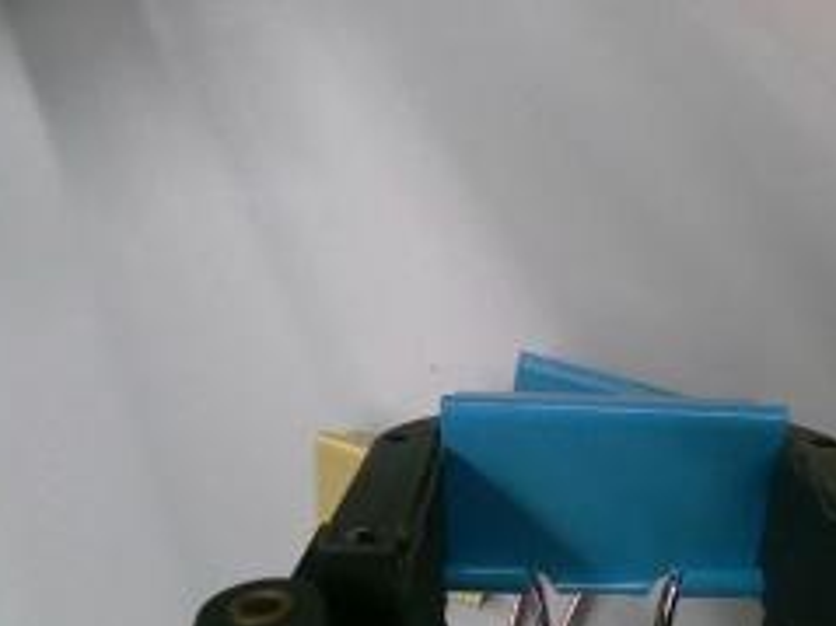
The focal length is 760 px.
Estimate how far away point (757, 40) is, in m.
0.198
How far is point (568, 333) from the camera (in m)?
0.179
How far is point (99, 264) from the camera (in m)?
0.212
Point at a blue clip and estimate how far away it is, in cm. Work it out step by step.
Position in the image: (606, 473)
Endpoints: (447, 470), (768, 481)
Size in pixels = √((768 − 447)² + (481 − 470)²) = 321 px
Actual size ≈ 3.5 cm
Distance = focal length × actual size ÷ size in pixels = 760 × 3.5 ÷ 321 = 8.3 cm
